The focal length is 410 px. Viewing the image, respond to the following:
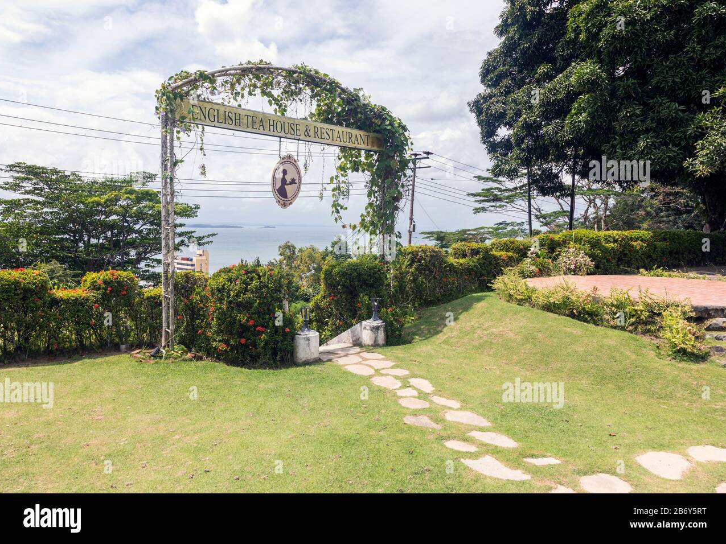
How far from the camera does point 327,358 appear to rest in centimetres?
749

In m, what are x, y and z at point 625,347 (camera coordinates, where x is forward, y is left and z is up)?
(7.00, -4.52, -1.30)

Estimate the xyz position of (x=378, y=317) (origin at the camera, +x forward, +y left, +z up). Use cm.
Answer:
(893, -35, -99)

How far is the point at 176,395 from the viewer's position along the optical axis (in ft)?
18.1

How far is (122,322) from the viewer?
741 cm

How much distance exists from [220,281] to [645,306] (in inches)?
311

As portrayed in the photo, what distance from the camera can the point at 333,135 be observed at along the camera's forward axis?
30.3 ft

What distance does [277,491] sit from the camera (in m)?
3.30

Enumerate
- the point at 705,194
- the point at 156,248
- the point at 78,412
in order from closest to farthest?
the point at 78,412 < the point at 705,194 < the point at 156,248

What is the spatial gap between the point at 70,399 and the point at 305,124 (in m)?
6.47

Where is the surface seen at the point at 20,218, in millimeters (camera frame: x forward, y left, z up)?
(25549, 21343, 3350)

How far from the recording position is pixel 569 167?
789 inches

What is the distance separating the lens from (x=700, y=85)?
42.5ft

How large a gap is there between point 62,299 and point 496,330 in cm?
807

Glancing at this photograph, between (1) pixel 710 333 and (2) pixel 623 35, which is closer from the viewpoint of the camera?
(1) pixel 710 333

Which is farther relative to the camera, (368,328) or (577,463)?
(368,328)

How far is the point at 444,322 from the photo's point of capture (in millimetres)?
9958

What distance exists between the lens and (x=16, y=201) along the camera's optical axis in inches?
1006

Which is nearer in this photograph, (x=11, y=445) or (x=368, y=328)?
(x=11, y=445)

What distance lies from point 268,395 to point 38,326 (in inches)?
166

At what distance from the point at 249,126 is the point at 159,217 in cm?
2610

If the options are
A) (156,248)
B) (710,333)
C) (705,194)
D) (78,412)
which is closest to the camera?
(78,412)

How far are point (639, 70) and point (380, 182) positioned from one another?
11.4m
